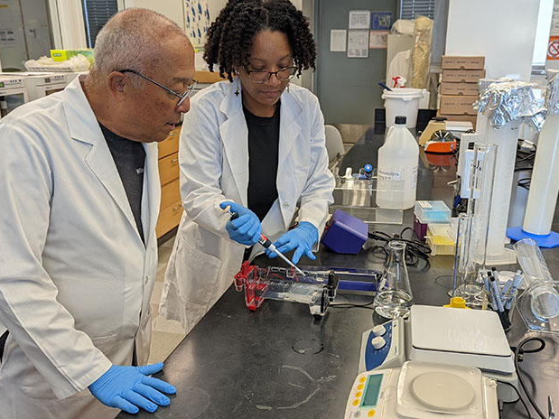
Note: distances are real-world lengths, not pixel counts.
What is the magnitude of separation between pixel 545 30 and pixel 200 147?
3.18 m

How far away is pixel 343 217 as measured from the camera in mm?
1602

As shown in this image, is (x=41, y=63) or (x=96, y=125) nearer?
(x=96, y=125)

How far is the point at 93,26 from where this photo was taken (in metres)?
4.24

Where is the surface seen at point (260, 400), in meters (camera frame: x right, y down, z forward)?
(-0.03, 0.36, 0.92)

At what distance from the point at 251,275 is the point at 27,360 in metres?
0.54

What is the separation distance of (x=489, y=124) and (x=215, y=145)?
0.85 m

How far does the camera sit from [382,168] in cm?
187

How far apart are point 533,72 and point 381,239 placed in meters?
2.86

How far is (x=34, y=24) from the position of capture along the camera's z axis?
3736mm

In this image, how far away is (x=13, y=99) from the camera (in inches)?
111

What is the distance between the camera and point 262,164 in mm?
1714

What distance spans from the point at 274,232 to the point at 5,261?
0.89m

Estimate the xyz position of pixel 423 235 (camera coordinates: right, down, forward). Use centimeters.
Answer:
(50, 9, 166)

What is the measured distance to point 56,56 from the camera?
10.9 feet

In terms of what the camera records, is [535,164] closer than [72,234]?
No

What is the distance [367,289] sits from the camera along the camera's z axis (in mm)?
1311

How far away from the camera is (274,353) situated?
1.05 metres

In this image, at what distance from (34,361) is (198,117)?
0.87 metres

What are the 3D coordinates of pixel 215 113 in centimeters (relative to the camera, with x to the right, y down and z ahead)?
(-21, -31, 162)

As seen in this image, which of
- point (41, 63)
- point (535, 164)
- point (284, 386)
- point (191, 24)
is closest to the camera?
point (284, 386)

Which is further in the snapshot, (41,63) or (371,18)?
(371,18)

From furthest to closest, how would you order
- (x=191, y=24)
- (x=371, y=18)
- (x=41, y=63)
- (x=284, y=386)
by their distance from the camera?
(x=371, y=18)
(x=191, y=24)
(x=41, y=63)
(x=284, y=386)
